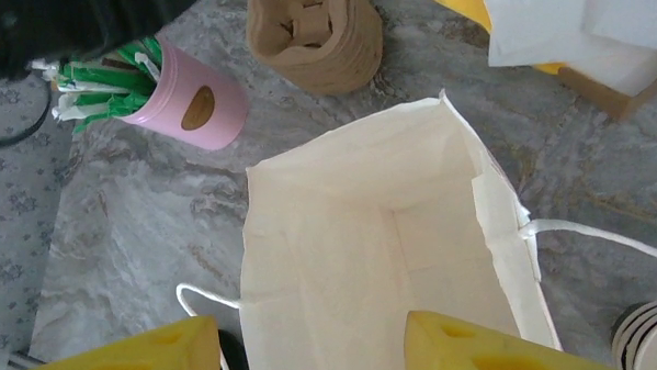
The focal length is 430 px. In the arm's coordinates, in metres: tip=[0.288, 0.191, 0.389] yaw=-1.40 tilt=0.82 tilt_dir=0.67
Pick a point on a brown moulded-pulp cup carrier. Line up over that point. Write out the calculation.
Brown moulded-pulp cup carrier: pixel (314, 27)
Where the gripper would land: (488, 293)
Gap right in the picture ≈ -0.125 m
Gap up in the picture ≈ 0.266 m
Picture right, in the arm's axes = (cos(yaw), sin(yaw)) = (cos(-1.40), sin(-1.40)) = (0.170, -0.985)
Picture up, in the arm's axes = (-sin(yaw), cos(yaw)) = (0.985, 0.170)
Move = gap right * picture right + gap up * picture up = -0.125 * (0.170, -0.985) + 0.266 * (0.985, 0.170) = (0.241, 0.168) m
Target = tip + move = (0.288, 0.191) + (0.241, 0.168) = (0.529, 0.359) m
Length of the move = sqrt(0.241^2 + 0.168^2) = 0.294 m
Lined up before the move (within 0.02 m)? 0.294 >= 0.02, so no
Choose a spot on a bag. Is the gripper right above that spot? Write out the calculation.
Bag: pixel (392, 215)
Where the gripper would land: (488, 293)
Gap right in the picture ≈ -0.086 m
Gap up in the picture ≈ 0.082 m
Picture right, in the arm's axes = (cos(yaw), sin(yaw)) = (cos(-1.40), sin(-1.40)) = (0.170, -0.985)
Picture up, in the arm's axes = (-sin(yaw), cos(yaw)) = (0.985, 0.170)
Move = gap right * picture right + gap up * picture up = -0.086 * (0.170, -0.985) + 0.082 * (0.985, 0.170) = (0.066, 0.099) m
Target = tip + move = (0.288, 0.191) + (0.066, 0.099) = (0.354, 0.290) m
Length of the move = sqrt(0.066^2 + 0.099^2) = 0.119 m
Lined up (within 0.02 m)? 0.119 >= 0.02, so no
